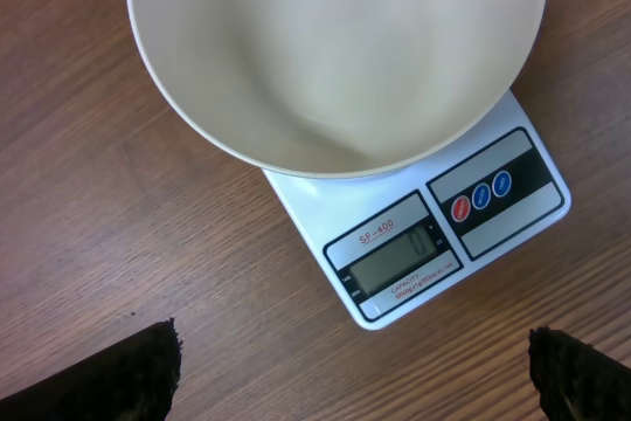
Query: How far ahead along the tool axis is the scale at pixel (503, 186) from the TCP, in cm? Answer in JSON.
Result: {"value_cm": 14.0}
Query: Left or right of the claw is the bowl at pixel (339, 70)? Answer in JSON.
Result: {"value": "left"}
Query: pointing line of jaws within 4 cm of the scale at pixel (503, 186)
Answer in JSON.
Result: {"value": false}
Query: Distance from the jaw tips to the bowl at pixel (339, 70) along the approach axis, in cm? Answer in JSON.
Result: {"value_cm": 15.4}
